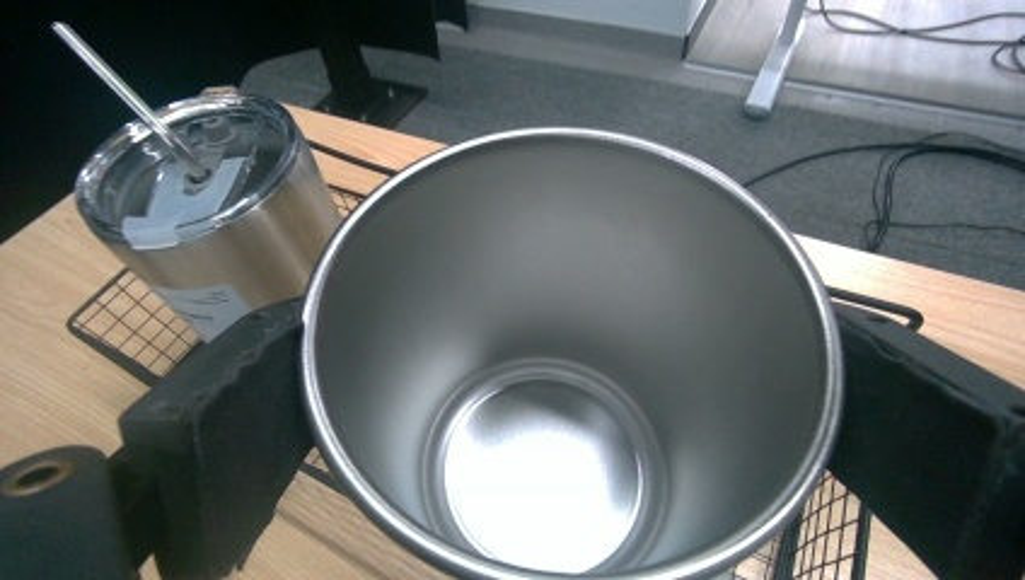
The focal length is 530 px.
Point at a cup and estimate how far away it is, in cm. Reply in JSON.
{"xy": [569, 363], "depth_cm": 13.0}
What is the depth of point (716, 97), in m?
1.510
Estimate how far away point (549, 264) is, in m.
0.117
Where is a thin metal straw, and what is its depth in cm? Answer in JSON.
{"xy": [122, 85], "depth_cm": 19.7}
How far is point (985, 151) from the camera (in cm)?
129.4
